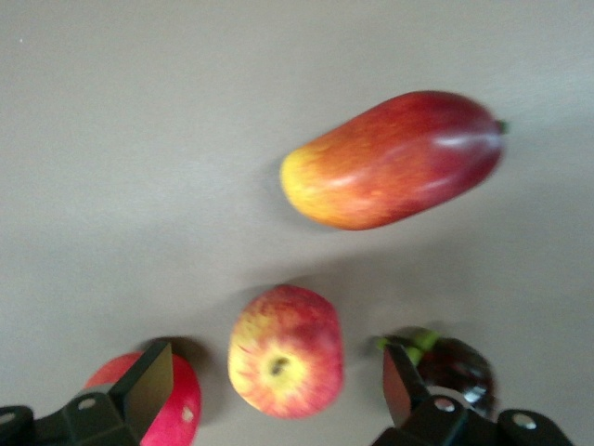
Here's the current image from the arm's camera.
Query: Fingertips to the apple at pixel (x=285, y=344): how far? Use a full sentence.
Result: Measured at the fingertips, my distance to the apple at pixel (x=285, y=344) is 29 millimeters.
